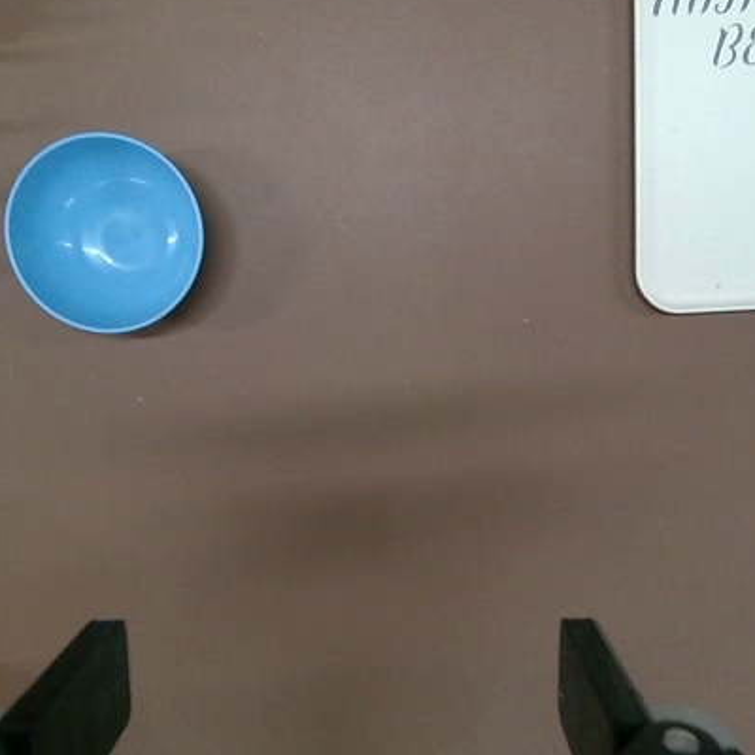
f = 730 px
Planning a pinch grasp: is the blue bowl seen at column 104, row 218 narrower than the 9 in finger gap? Yes.
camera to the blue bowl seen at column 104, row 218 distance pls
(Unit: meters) 0.53
